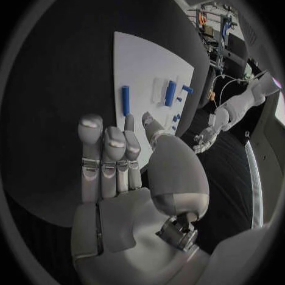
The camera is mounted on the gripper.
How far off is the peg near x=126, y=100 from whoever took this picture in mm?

About 144 mm from the camera.

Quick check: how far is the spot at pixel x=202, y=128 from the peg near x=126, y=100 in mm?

roughly 2094 mm

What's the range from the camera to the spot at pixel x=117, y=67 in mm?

Estimated at 114 mm.

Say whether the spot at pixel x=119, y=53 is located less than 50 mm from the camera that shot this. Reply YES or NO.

NO

